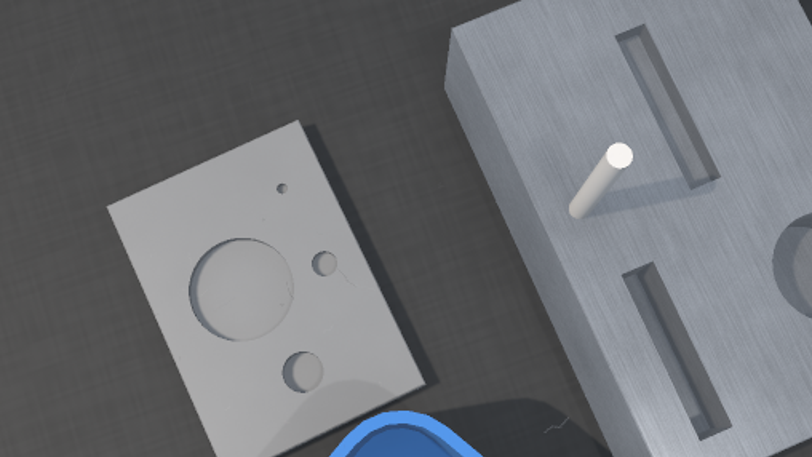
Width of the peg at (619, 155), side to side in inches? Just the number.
0.3
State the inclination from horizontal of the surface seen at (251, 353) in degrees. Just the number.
0
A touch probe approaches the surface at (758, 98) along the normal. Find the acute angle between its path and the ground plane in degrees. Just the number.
90
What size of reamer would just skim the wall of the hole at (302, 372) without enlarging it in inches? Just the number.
0.6
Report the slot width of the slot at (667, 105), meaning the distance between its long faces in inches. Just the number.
0.5
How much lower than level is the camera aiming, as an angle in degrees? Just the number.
77
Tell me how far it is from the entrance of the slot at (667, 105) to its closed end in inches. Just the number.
0.4
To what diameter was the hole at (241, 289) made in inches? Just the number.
1.7
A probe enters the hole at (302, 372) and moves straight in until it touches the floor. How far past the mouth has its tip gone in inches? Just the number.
0.2
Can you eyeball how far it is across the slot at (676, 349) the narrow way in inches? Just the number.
0.5
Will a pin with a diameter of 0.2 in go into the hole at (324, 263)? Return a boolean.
True
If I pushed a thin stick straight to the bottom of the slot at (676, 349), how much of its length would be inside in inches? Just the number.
1.0
